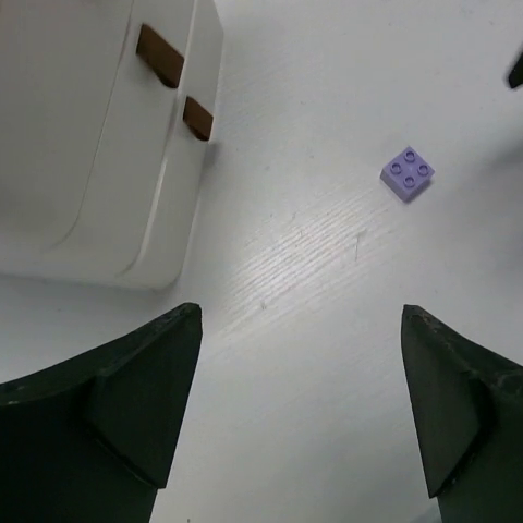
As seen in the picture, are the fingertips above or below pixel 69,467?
above
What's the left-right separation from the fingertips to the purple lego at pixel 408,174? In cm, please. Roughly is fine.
right: 8 cm
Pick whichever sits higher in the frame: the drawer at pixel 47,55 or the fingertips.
the drawer at pixel 47,55
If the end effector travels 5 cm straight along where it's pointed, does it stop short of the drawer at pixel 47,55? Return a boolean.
true
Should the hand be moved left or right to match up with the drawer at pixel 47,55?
left
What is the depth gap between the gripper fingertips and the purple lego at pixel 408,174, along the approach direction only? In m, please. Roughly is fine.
about 0.20 m
